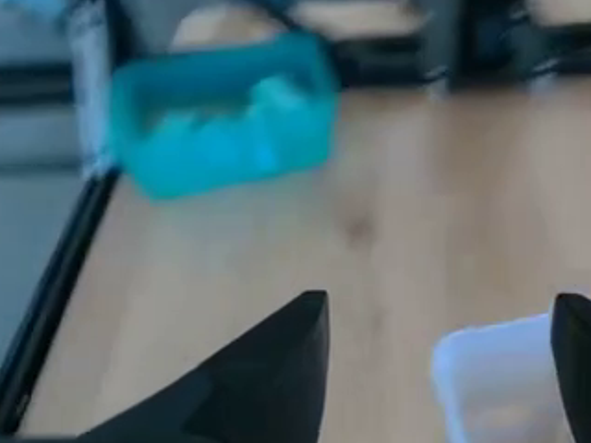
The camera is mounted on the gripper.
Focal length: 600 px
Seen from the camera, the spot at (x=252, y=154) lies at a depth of 53.5cm.
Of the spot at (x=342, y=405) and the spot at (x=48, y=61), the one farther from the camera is the spot at (x=48, y=61).
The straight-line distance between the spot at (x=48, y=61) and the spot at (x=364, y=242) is 47.0cm.
